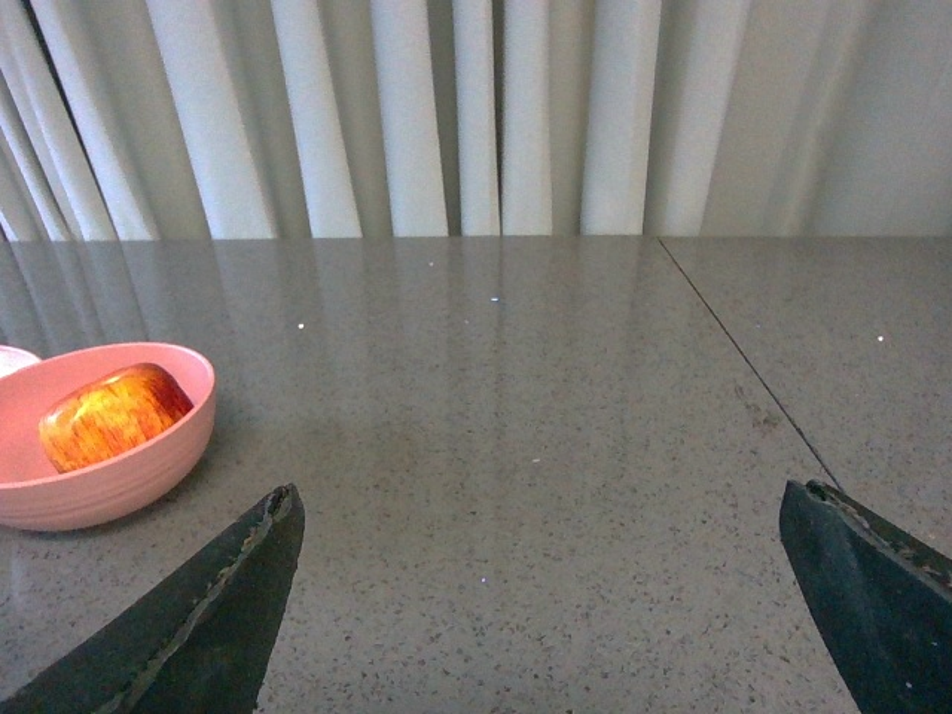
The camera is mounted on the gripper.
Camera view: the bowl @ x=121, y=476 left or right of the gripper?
left
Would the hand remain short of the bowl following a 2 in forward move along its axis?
yes
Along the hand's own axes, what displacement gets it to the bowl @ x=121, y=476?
6.6 in to the left, 4.2 in down, 5.0 in forward
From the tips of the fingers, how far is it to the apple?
10.7 in
